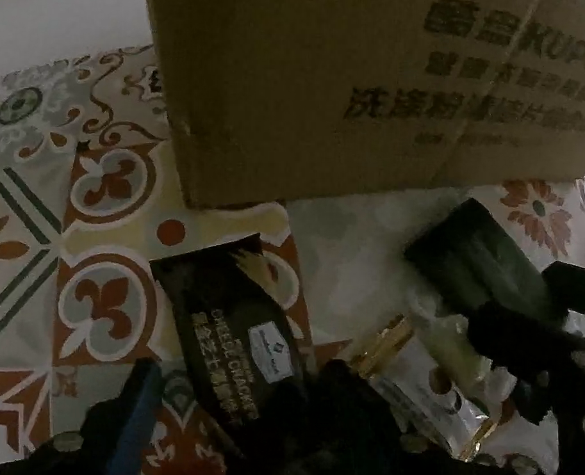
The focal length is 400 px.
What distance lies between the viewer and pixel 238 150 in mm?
121

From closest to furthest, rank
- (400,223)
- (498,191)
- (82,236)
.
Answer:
(82,236), (400,223), (498,191)

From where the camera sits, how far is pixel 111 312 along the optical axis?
0.413 feet

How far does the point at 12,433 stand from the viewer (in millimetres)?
97

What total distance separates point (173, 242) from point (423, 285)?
0.320 ft

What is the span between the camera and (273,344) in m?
0.117

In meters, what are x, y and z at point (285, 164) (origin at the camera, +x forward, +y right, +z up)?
(0.134, -0.002, 0.025)

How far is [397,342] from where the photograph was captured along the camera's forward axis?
130mm

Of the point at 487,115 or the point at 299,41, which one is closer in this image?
the point at 299,41

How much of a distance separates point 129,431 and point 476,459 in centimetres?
11.7

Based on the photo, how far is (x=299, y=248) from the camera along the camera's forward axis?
14.8 cm

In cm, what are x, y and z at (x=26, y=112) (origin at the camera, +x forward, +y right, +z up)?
(17.4, -14.3, 7.3)

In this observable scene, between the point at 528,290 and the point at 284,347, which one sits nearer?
the point at 284,347

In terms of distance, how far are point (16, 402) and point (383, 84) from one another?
15.9 cm

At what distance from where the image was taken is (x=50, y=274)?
0.129 metres

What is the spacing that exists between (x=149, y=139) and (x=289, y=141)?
80 millimetres

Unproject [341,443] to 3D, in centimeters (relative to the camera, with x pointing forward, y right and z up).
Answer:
(10.6, 1.6, -6.1)

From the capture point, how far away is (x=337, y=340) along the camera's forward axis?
0.433ft

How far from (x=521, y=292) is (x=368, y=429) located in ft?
0.319

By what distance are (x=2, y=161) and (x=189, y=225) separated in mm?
110

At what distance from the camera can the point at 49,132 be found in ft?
0.547

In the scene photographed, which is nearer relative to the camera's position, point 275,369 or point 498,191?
point 275,369

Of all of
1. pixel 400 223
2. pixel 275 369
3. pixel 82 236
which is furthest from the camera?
pixel 400 223
